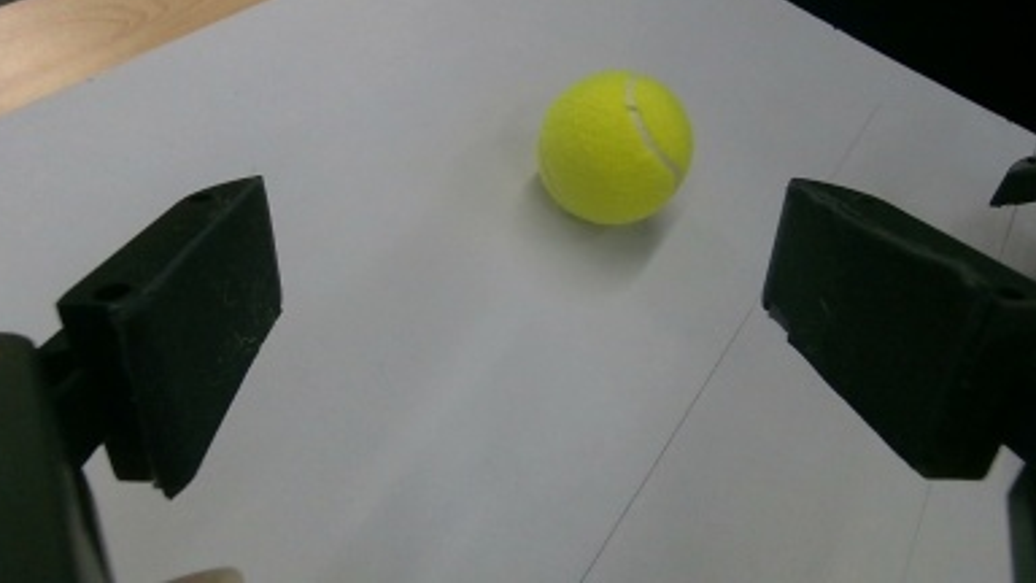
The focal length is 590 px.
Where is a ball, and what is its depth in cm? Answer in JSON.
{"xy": [616, 147], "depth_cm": 23.0}
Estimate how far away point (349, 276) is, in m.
0.237
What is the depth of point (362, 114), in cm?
28.8
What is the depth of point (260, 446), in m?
0.195
